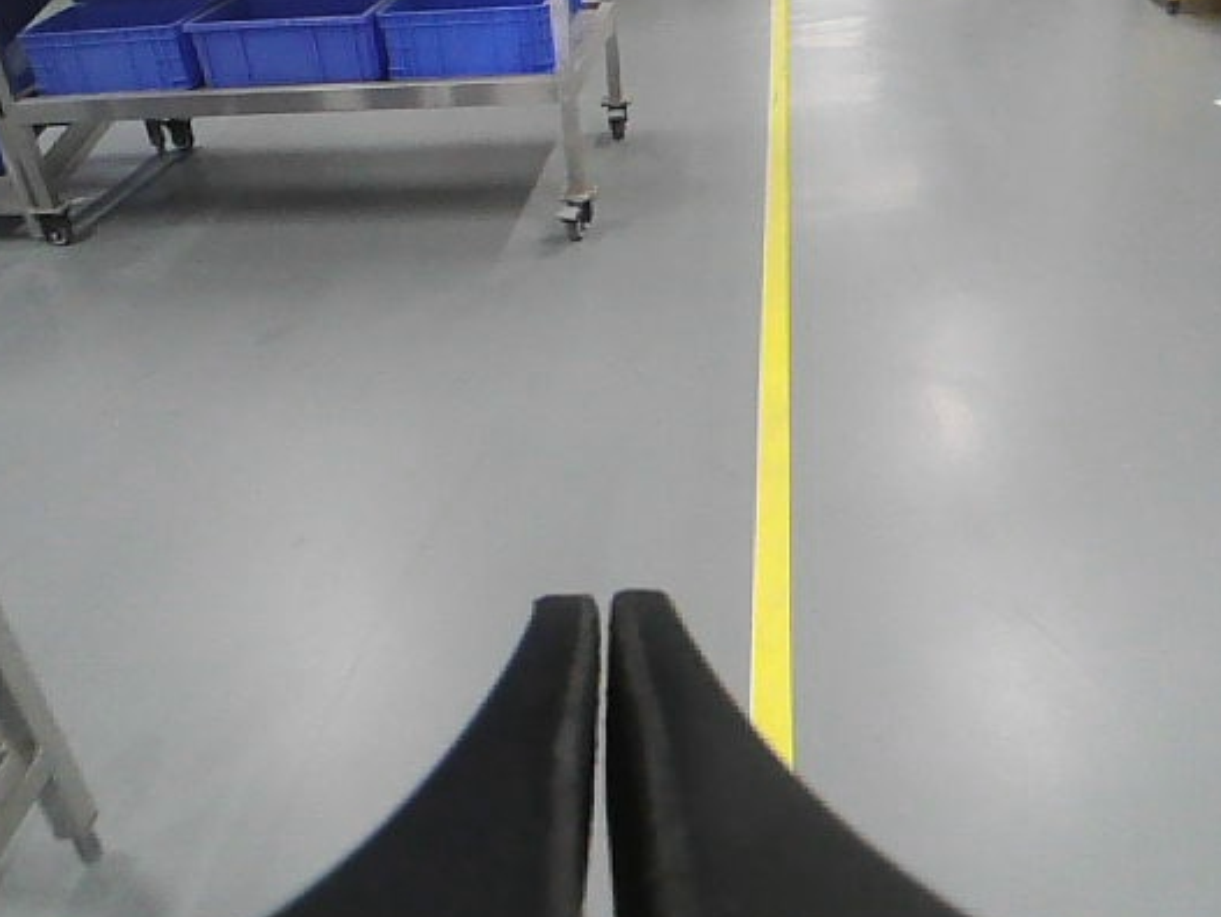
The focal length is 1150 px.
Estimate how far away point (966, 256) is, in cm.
253.8
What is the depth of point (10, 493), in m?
2.041
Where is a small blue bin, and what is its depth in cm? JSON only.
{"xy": [268, 38], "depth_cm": 271.0}
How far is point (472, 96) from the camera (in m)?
2.670
